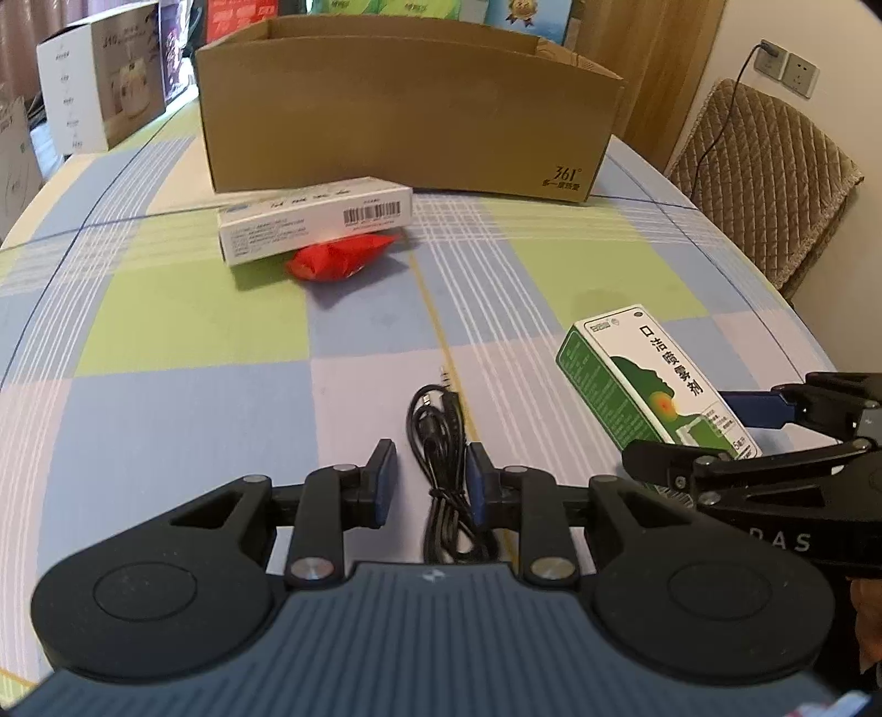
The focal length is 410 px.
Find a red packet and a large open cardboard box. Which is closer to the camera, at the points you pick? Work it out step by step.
Red packet: pixel (342, 256), depth ≈ 22.2 cm
Large open cardboard box: pixel (408, 110), depth ≈ 26.7 cm
Depths: 22.2 < 26.7
Closer to the camera: red packet
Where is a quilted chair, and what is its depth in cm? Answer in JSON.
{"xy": [760, 176], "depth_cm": 59.8}
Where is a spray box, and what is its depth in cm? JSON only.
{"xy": [639, 375], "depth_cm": 17.8}
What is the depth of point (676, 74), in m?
0.692
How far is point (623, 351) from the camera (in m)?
0.188
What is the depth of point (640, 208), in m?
0.378
